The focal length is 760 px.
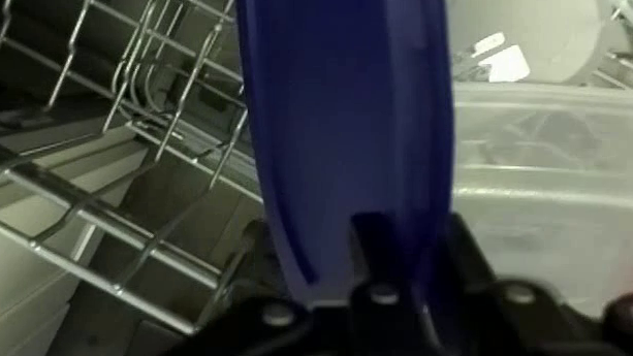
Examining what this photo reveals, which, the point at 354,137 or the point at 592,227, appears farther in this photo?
the point at 592,227

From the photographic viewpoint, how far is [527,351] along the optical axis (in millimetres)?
111

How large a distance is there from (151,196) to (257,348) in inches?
38.04

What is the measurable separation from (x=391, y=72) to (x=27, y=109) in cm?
36.0

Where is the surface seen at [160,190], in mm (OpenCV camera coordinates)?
(-219, 17, 1049)

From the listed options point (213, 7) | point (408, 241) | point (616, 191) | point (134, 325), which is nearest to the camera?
point (408, 241)

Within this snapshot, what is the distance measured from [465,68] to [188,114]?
197 mm

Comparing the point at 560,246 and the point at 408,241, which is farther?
the point at 560,246

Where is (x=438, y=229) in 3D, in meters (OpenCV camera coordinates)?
(0.024, 0.010, 0.154)

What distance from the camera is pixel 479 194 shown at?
0.36m

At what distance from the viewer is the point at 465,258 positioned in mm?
147

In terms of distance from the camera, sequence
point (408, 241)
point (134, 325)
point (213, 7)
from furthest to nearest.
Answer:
point (134, 325), point (213, 7), point (408, 241)

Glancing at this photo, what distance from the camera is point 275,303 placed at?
120 mm

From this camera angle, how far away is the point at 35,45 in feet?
1.61

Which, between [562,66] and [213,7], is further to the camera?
[213,7]

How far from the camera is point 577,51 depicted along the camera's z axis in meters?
0.38

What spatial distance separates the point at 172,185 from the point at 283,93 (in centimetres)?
87.0

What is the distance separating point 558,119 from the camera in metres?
0.37

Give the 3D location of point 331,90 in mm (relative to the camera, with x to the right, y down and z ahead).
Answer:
(3, -20, 176)

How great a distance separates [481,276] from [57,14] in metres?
0.41

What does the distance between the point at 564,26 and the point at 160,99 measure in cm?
25.6

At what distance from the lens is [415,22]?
14.7cm

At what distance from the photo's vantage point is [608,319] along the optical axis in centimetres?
12.7
